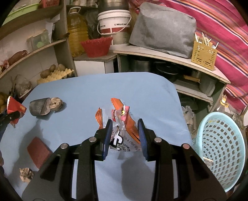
Of the spot at pixel <72, 96> and the spot at pixel <116, 55>, the one with the larger depth is the spot at pixel <116, 55>.
Between the spot at pixel <166, 25> and the spot at pixel <130, 131>, the nearer to the camera turns out to be the spot at pixel <130, 131>.
The segment joining the spot at pixel <93, 147> and the spot at pixel <72, 96> has a length of 29 cm.
From where the picture was taken, the spot at pixel <93, 147> is about 7 cm away.
The direct distance between the spot at pixel <88, 146> and the spot at pixel <83, 47> works out to 67 cm.
The z-distance from the camera to the spot at pixel <83, 47> is 55 cm.
Relative to the camera, the spot at pixel <88, 146> sits at a depth of 7 cm.
